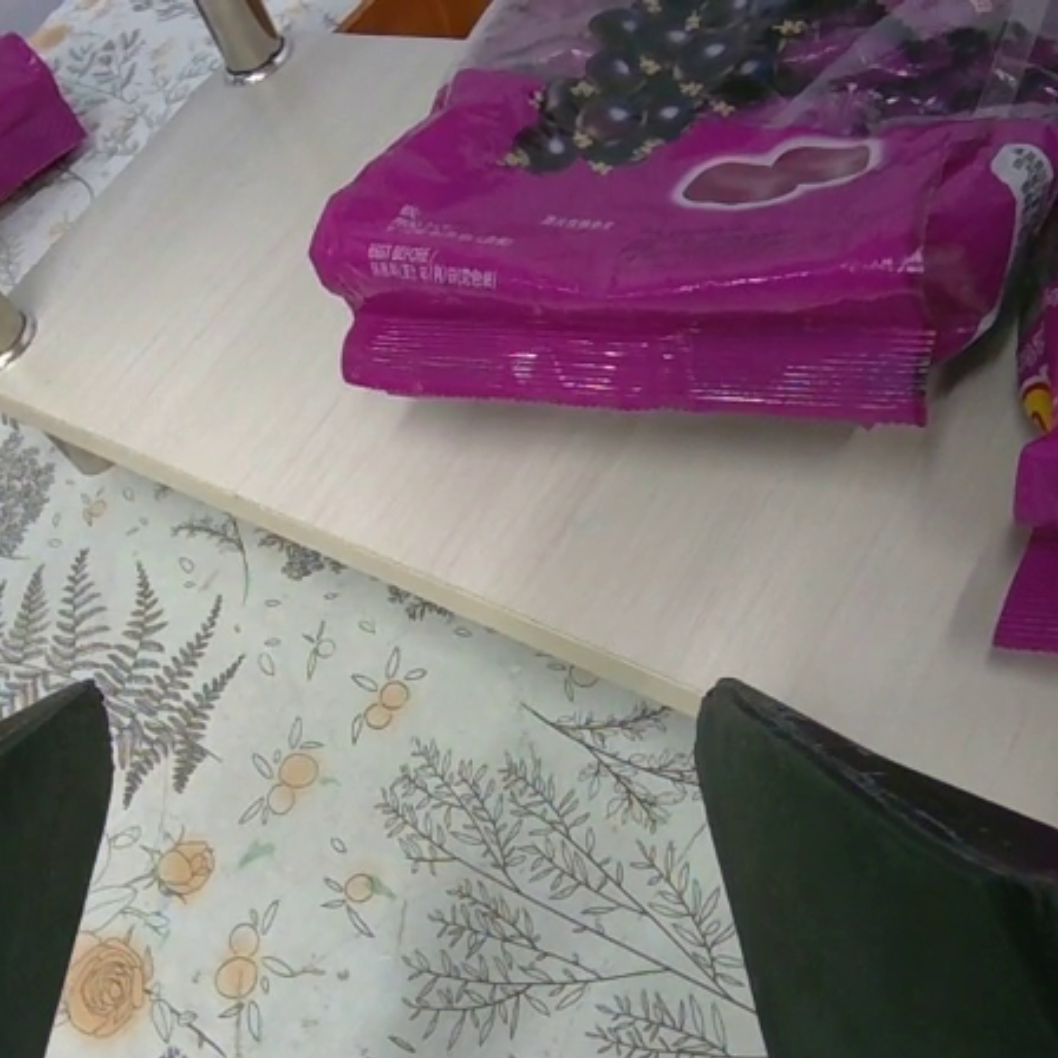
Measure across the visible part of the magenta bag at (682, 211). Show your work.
Physical size ≈ 14.3 cm
Edges: (327, 211), (1045, 211)
Size in the image = 1045 − 327 = 718 px
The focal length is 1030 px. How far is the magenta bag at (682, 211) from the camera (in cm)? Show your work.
Depth = focal length × physical size / size in the image = 1030 × 14.3 / 718 = 20.5 cm
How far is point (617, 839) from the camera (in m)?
0.265
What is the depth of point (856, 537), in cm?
21.5
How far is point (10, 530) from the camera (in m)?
0.415
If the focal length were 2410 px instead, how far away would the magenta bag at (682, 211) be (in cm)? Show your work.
Depth = focal length × physical size / size in the image = 2410 × 14.3 / 718 = 48.0 cm
